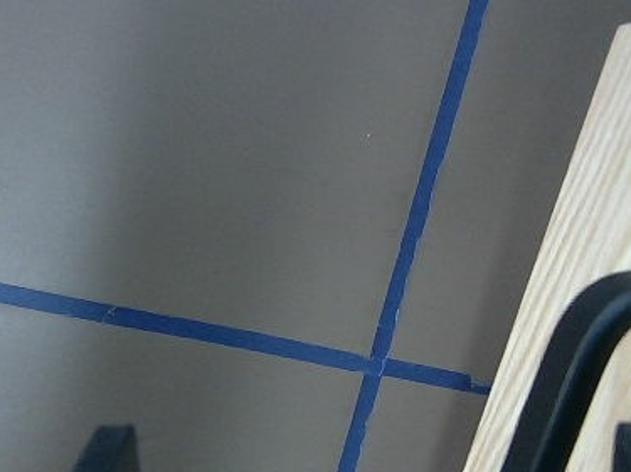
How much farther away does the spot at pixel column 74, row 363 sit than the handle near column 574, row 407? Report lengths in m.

0.250 metres

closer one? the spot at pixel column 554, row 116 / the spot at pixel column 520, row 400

The spot at pixel column 520, row 400

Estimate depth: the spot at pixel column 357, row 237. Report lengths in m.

0.405 metres

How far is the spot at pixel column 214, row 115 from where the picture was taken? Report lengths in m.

0.383 metres

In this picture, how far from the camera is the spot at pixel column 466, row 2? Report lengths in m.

0.392 metres

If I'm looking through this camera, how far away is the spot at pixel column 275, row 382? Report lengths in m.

0.411 metres

